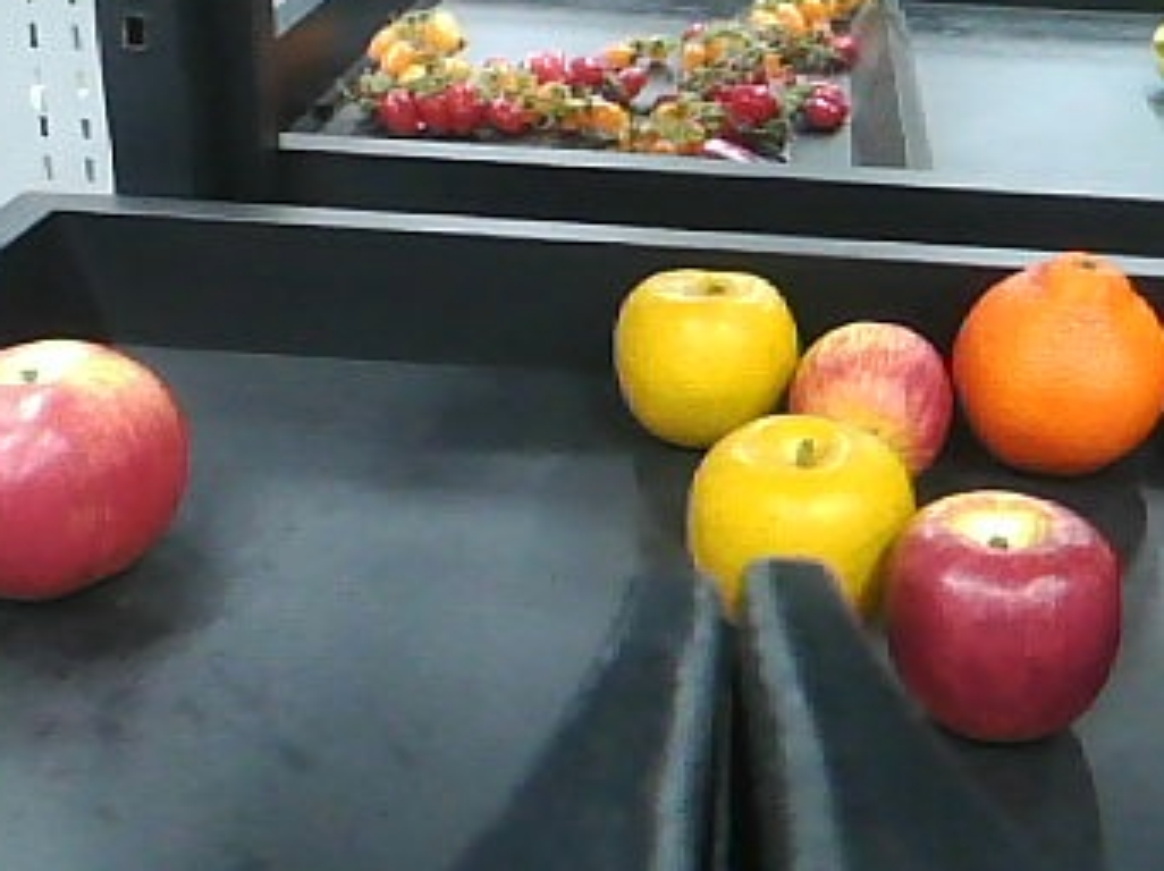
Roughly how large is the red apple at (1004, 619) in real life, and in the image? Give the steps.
Actual span ≈ 8.3 cm
Endpoints: (1004, 491), (1004, 740)
Span in pixels = 740 − 491 = 249 px
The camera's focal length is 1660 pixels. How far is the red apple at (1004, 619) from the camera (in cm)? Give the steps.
Distance = focal length × actual span / span in pixels = 1660 × 8.3 / 249 = 55.3 cm
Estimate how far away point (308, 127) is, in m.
1.108
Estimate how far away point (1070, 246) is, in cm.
88.3
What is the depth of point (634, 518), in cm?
69.1
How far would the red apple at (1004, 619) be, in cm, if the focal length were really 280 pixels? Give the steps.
Distance = focal length × actual span / span in pixels = 280 × 8.3 / 249 = 9.3 cm
